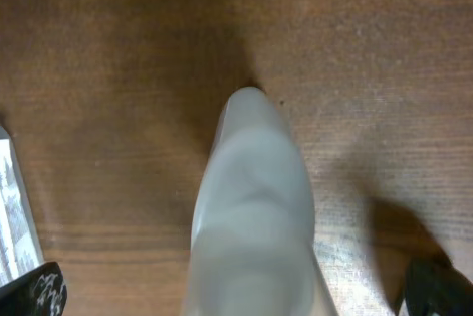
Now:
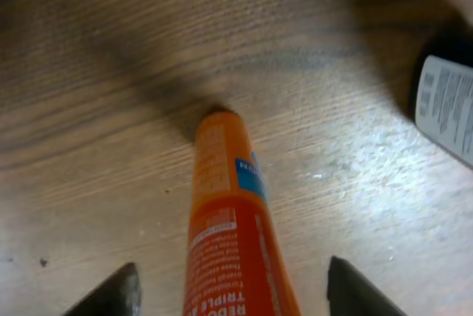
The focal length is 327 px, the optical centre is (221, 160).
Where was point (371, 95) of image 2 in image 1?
[367, 286]
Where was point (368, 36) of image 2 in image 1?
[374, 248]
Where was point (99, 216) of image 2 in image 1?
[123, 315]
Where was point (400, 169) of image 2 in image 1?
out of view
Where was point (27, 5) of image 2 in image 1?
[132, 164]
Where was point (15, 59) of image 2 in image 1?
[107, 193]
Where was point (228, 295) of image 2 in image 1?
moved
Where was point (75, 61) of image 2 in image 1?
[152, 207]
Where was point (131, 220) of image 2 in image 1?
out of view
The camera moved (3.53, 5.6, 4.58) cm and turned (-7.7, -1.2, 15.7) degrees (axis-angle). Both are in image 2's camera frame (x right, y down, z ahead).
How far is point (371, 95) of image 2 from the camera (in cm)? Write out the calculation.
Same point in image 1: (367, 286)
Lens distortion: small
With the camera's turn undone = (367, 286) rotated by (7.7, 1.2, -15.7) degrees = (392, 196)
Disparity in y = 196 - 95 = 101 px
Pixels from centre = 196 - 160 = 36 px
Depth = (focal length × move down - pixels from centre × move ahead) / disparity = (327 × 5.6 - 36 × 4.58) / 101 = (1831.2 - 164.88) / 101 = 1666.32 / 101 = 16.5 cm
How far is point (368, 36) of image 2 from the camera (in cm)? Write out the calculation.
Same point in image 1: (374, 248)
Lens distortion: small
With the camera's turn undone = (374, 248) rotated by (7.7, 1.2, -15.7) degrees = (392, 159)
Disparity in y = 159 - 36 = 123 px
Pixels from centre = 159 - 160 = -1 px
Depth = (focal length × move down - pixels from centre × move ahead) / disparity = (327 × 5.6 - (-1) × 4.58) / 123 = (1831.2 - (-4.58)) / 123 = 1835.78 / 123 = 14.9 cm
